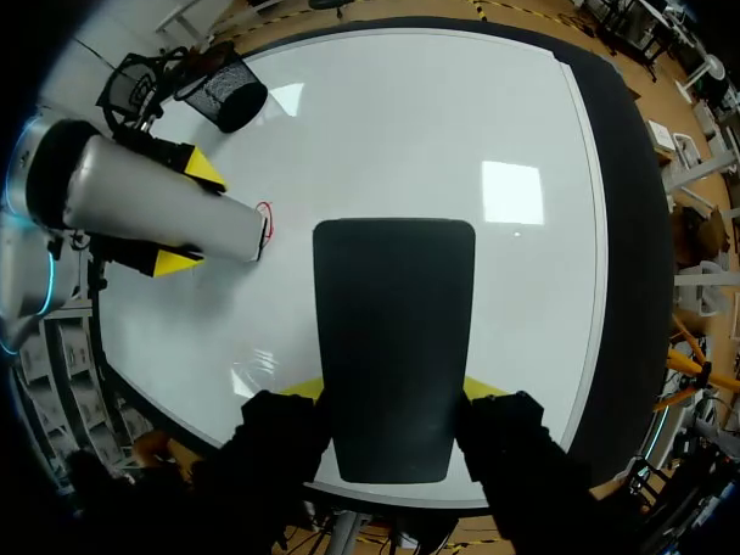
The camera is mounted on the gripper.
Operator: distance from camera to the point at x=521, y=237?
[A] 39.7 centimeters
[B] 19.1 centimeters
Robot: [B]
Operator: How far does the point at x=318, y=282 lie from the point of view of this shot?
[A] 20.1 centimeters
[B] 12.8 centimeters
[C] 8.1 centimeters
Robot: [C]
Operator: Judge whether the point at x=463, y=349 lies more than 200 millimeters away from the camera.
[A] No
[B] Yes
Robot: [A]
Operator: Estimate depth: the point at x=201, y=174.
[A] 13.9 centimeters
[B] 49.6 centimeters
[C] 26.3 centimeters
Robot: [A]
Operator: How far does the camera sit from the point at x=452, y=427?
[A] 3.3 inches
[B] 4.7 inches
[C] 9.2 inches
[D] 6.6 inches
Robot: [A]
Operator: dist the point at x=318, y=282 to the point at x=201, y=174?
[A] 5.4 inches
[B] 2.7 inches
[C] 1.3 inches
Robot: [A]
